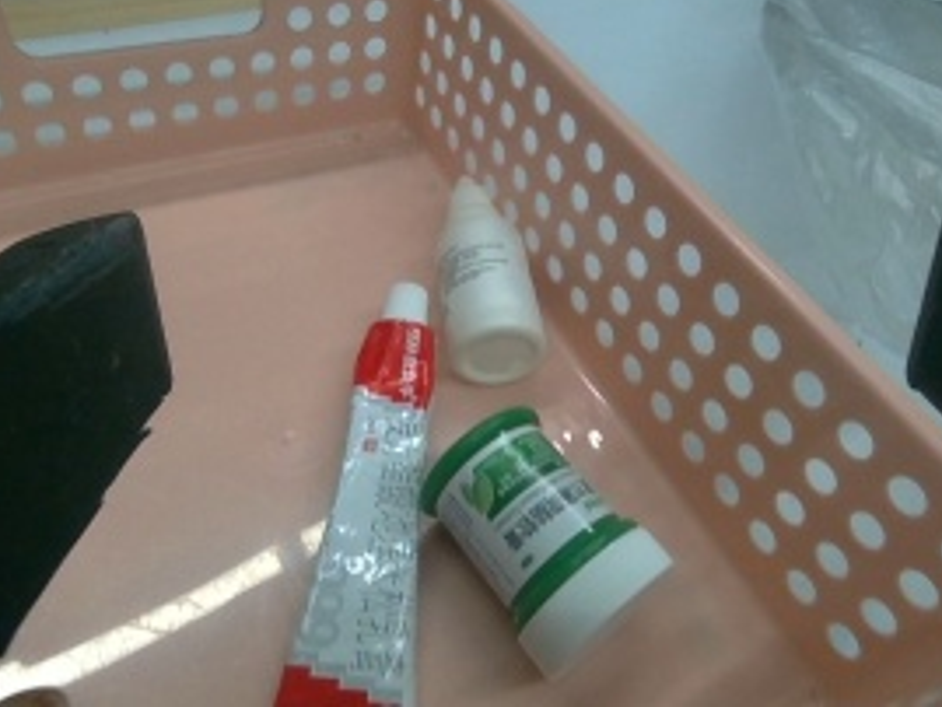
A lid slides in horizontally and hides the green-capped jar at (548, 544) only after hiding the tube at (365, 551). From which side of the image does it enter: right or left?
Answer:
Left
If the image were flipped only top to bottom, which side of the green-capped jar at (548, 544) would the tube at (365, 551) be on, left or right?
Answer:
Left
